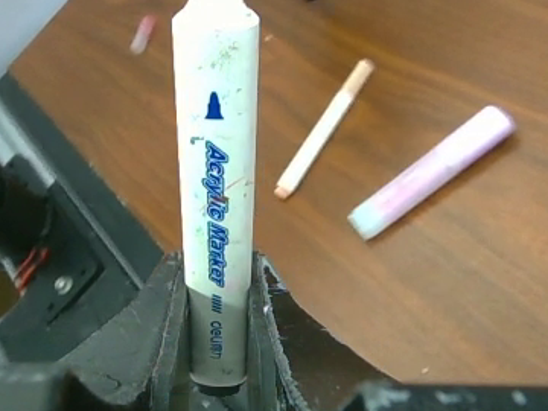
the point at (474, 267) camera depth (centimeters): 37.1
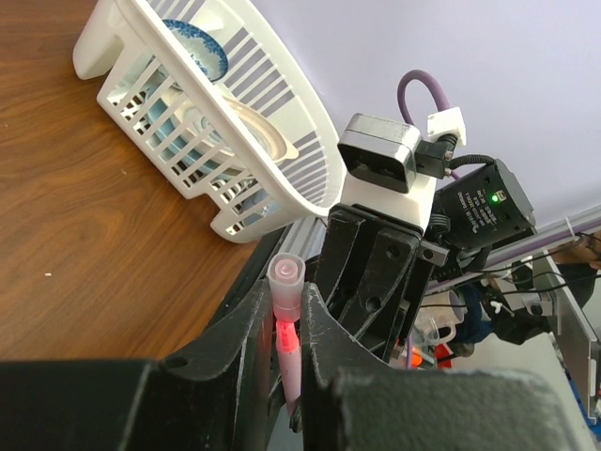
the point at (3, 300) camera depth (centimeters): 29.8
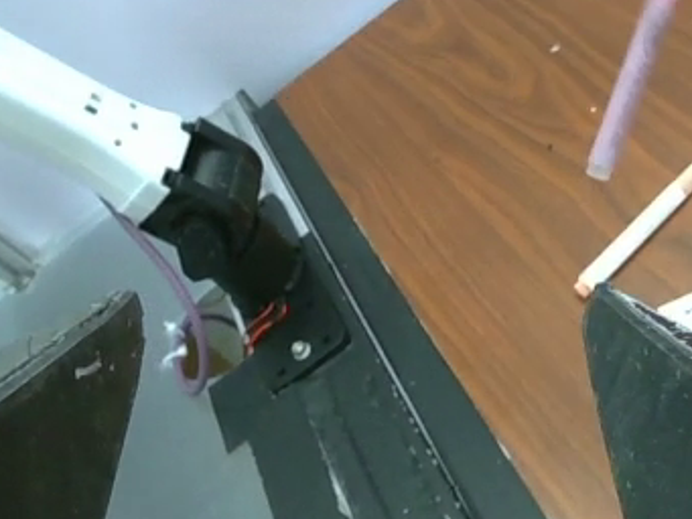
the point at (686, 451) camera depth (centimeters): 10.3
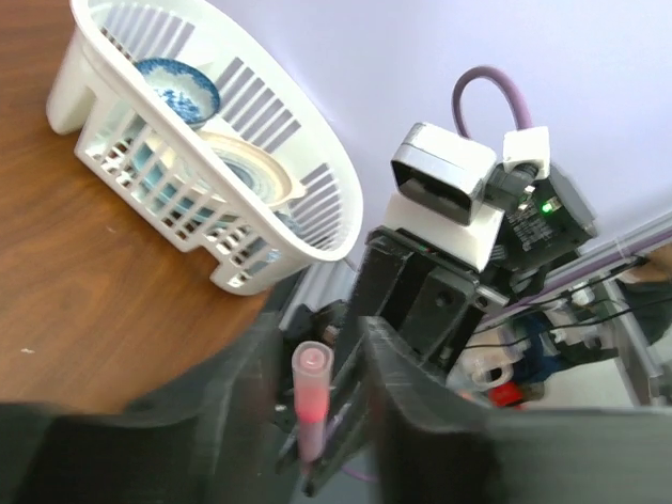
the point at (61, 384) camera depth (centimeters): 36.3
